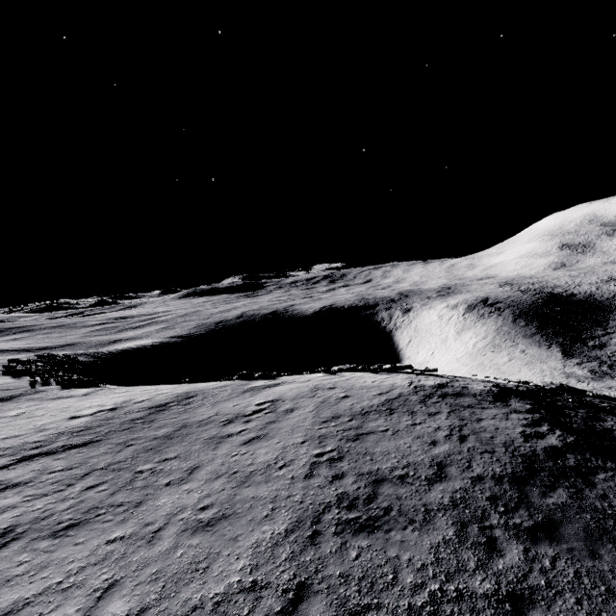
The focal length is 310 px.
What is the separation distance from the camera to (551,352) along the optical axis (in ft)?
171

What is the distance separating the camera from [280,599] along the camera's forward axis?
20.0 ft

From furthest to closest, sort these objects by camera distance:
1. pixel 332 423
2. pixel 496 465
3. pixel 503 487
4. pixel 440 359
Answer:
pixel 440 359
pixel 332 423
pixel 496 465
pixel 503 487

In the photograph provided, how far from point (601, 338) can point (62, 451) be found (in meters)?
74.9

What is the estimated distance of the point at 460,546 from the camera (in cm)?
711

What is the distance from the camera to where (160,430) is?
556 inches

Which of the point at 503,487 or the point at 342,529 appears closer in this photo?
the point at 342,529

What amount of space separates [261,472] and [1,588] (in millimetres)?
6310

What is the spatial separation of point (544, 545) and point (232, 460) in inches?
355

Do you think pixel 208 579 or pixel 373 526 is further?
pixel 373 526

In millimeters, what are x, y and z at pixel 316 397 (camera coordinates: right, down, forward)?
(430, 4675, 16172)

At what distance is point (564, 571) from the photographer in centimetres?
646

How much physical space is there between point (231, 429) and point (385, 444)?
654cm

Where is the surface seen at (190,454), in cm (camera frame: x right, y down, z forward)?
(-448, 558, 1171)

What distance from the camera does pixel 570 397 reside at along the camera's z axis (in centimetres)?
1822

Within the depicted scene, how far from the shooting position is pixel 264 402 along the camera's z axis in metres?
16.1

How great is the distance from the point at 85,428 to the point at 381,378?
53.0ft

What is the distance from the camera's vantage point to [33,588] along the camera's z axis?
6.81m

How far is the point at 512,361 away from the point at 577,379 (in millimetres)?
12292

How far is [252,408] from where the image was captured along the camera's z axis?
15531 millimetres

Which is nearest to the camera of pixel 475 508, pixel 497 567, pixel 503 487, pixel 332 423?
pixel 497 567

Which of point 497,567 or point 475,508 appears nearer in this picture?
point 497,567

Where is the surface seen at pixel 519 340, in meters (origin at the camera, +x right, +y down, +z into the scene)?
(40.41, 6.17, 58.91)
